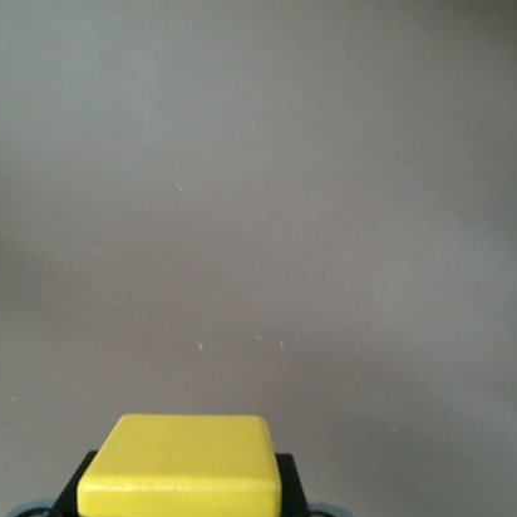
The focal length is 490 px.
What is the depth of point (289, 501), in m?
0.126
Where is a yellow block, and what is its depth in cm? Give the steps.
Pixel: (178, 495)
Edges: (78, 508), (280, 508)
Apparent span = 280 - 78 = 202 px
Actual span ≈ 5.1 cm
Distance = focal length * actual span / apparent span = 490 * 5.1 / 202 = 12.4 cm
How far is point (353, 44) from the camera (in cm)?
39.1
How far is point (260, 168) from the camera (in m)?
0.416
